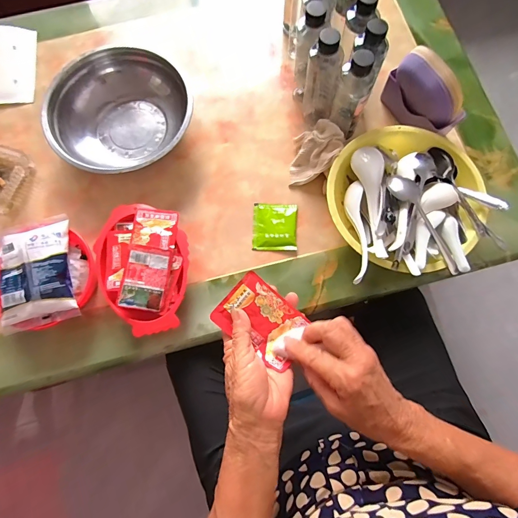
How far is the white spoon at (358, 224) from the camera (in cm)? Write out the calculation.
Edges: (351, 183), (363, 278)
True span across the line of sight ≈ 15.1 cm
Apparent span = sqrt((363 - 351)^2 + (278 - 183)^2) = 96 px
Focal length ≈ 330 px
Distance = focal length * true span / apparent span = 330 * 15.1 / 96 = 51.9 cm
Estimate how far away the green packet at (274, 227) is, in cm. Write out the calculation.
Edges: (274, 204), (274, 251)
True span across the line of sight ≈ 8.4 cm
Apparent span = 251 - 204 = 47 px
Distance = focal length * true span / apparent span = 330 * 8.4 / 47 = 59.0 cm
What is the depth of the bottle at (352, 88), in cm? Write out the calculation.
Edges: (368, 50), (346, 139)
True span across the line of sight ≈ 15.2 cm
Apparent span = sqrt((368 - 346)^2 + (139 - 50)^2) = 92 px
Distance = focal length * true span / apparent span = 330 * 15.2 / 92 = 54.5 cm
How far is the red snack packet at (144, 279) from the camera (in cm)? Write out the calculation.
Edges: (149, 247), (138, 310)
True span across the line of sight ≈ 9.8 cm
Apparent span = sqrt((149 - 138)^2 + (310 - 247)^2) = 64 px
Distance = focal length * true span / apparent span = 330 * 9.8 / 64 = 50.5 cm
